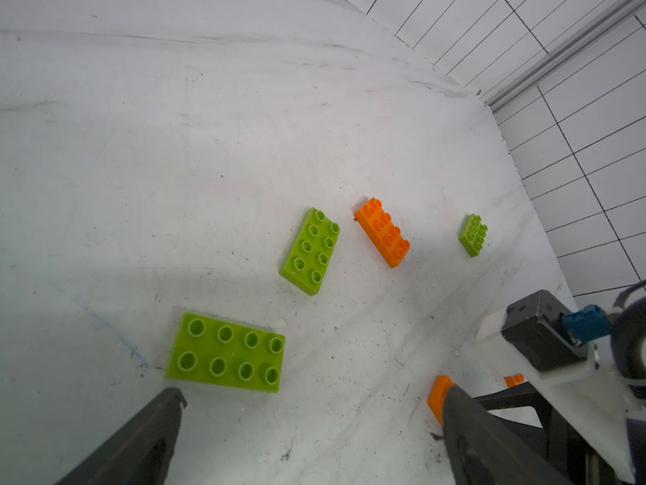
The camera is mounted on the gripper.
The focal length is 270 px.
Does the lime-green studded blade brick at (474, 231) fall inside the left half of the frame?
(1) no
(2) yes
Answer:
(1) no
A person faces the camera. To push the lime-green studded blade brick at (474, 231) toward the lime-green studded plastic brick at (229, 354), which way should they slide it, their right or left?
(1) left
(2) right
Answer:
(2) right
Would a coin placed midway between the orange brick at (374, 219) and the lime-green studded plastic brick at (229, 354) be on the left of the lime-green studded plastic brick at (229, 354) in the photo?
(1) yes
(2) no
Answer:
(2) no
